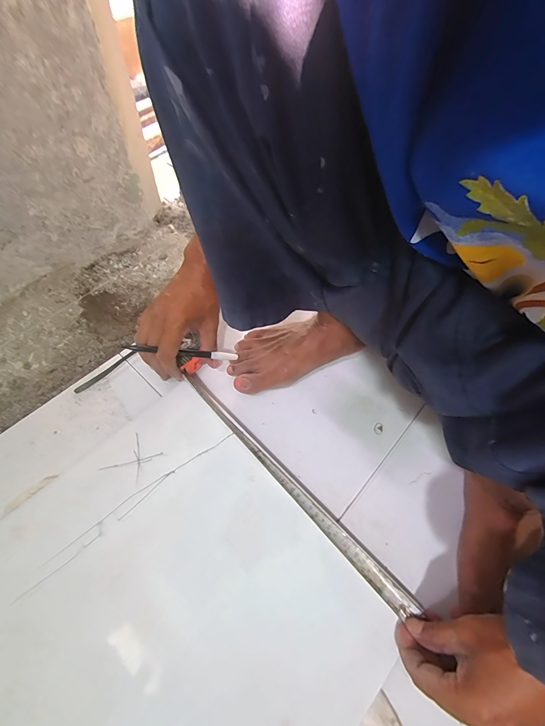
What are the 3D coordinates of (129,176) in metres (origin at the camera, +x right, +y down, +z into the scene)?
(-0.273, -0.357, 0.622)

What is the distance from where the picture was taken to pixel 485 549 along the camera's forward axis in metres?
0.36

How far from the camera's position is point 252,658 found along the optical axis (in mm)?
327

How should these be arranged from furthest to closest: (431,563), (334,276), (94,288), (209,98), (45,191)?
1. (94,288)
2. (45,191)
3. (431,563)
4. (334,276)
5. (209,98)

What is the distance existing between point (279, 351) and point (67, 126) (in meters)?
0.48

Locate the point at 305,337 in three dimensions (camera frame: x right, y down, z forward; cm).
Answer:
(4.8, -3.7, 47.0)

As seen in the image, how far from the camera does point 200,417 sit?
17.63 inches

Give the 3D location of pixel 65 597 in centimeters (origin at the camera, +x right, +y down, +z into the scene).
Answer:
(-21.8, 24.6, 34.2)

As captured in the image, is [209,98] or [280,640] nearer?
[209,98]

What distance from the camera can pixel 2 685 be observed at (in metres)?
0.31

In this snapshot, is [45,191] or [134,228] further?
[134,228]

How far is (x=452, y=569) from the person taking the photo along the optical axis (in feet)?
1.26

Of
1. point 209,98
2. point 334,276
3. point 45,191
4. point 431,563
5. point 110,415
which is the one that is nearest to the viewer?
point 209,98

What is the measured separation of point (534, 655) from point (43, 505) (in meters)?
0.47

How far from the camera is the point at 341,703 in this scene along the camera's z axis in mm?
309

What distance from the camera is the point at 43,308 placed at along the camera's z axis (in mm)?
607

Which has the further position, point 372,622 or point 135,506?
point 135,506

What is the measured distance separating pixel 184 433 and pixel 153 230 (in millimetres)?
511

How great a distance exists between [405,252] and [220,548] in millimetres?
358

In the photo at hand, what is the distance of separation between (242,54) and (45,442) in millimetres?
477

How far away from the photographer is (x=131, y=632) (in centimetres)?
33.2

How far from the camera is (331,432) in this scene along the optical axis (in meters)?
0.47

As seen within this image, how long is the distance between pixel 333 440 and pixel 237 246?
0.29 metres
